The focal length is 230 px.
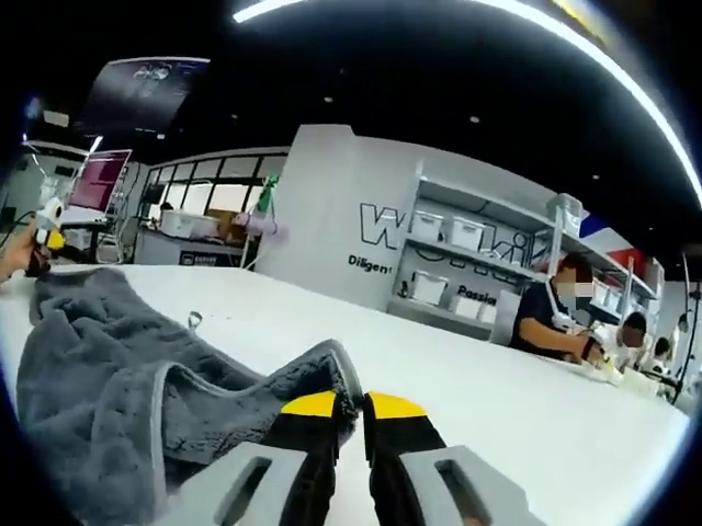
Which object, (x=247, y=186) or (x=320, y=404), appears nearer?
(x=320, y=404)

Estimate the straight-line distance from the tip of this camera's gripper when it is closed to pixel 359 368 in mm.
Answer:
266

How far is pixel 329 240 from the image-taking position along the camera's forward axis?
271.9 centimetres

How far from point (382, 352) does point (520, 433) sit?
0.33 m

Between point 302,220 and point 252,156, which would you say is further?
point 252,156

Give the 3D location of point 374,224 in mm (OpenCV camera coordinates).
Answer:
(247, -678, 2624)

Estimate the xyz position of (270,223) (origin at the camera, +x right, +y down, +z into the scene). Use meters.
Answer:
(-0.892, -0.641, 2.327)

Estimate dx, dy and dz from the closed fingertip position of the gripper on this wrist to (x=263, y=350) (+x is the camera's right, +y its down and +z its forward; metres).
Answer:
(-0.156, 0.054, 0.217)

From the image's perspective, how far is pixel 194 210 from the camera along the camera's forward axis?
3.73 m

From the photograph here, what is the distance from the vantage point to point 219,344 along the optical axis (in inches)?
12.14

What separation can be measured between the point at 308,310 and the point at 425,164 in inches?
100.85

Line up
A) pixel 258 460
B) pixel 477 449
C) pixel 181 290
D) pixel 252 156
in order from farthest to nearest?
pixel 252 156
pixel 181 290
pixel 477 449
pixel 258 460

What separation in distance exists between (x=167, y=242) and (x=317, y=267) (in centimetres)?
176.5

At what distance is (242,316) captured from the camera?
46.2 cm

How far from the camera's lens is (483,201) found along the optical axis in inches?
73.32

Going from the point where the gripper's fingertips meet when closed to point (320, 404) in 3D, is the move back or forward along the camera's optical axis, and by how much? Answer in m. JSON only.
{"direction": "back", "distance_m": 0.039}

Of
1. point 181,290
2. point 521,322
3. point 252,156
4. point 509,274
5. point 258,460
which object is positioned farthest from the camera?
point 252,156

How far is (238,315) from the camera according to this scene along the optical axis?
46.1cm

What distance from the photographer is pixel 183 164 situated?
12.622 feet

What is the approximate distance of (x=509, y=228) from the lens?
2257mm

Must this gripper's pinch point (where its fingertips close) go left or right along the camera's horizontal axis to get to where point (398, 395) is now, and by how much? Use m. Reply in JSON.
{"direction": "right", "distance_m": 0.056}

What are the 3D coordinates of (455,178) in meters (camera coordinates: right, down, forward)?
(1.233, -1.260, 2.395)

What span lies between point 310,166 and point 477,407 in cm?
294.5

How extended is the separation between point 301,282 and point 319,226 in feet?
2.31

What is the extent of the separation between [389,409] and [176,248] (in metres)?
2.38

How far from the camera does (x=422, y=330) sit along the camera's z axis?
0.79 meters

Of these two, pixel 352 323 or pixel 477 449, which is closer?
pixel 477 449
